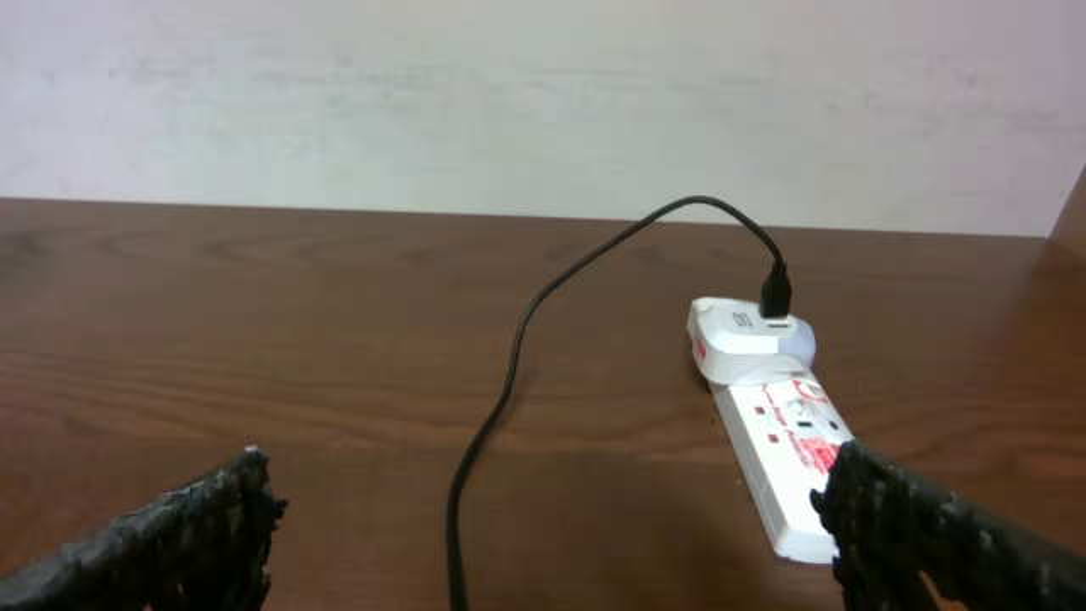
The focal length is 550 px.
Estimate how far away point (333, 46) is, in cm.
52.1
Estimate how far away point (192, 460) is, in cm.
30.8
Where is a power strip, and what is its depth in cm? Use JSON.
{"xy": [786, 426], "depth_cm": 30.2}
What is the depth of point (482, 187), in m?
0.60
